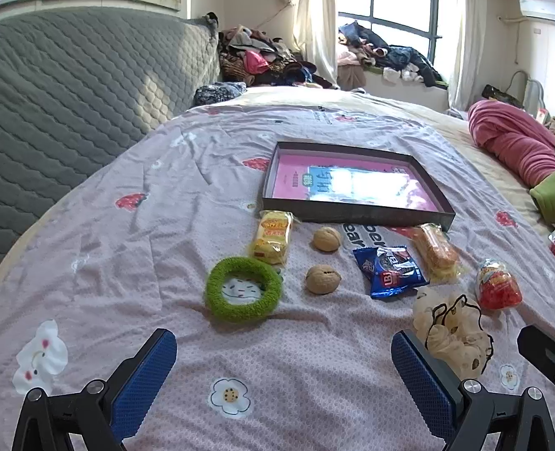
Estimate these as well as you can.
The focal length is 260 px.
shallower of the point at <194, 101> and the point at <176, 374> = The point at <176, 374>
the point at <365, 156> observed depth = 0.532 meters
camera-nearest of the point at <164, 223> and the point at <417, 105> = The point at <164, 223>
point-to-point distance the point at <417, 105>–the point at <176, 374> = 1.874 meters
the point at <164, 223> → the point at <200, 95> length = 1.103 meters
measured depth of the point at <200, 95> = 1.182 meters
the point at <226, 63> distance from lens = 1.575 meters
